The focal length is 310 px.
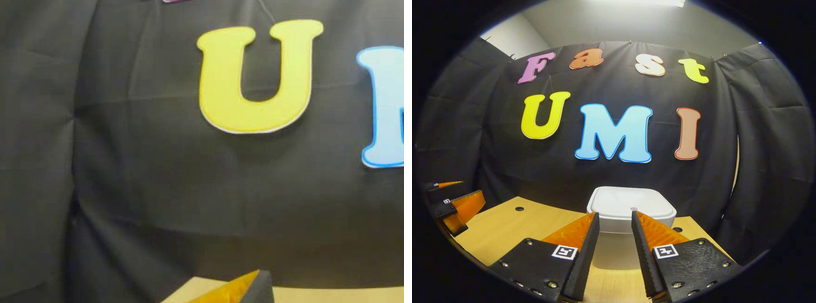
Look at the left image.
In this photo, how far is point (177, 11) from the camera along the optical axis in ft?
2.993

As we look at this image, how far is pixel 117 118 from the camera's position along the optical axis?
969 millimetres

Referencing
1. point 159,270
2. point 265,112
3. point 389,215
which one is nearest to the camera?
point 389,215

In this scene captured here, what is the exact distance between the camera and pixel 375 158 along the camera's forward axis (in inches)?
24.00

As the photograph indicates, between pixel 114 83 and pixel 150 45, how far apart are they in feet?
0.611

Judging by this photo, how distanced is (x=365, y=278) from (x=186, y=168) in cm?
58.9

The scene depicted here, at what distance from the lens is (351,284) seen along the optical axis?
65.2cm

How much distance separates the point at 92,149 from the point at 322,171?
2.488ft

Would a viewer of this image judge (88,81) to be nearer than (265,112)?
No

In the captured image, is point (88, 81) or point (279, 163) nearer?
point (279, 163)

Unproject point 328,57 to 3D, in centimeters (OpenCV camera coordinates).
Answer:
(31.2, -28.0, 68.5)

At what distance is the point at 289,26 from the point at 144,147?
0.575 meters

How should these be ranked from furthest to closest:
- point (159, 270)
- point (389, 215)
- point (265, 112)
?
point (159, 270), point (265, 112), point (389, 215)

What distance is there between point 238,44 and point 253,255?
66.2 cm

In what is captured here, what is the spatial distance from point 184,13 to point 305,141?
61.6 cm

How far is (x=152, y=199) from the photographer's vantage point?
0.895 metres

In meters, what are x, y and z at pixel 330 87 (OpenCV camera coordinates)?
(0.313, -0.185, 0.678)

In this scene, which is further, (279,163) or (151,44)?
(151,44)

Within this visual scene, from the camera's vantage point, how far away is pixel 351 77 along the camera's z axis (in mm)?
653

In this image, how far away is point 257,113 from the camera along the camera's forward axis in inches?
29.85

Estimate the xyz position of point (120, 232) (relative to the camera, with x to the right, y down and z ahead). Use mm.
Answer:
(-294, 295, 961)

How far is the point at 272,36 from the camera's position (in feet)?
2.491

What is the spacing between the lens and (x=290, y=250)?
2.379 ft
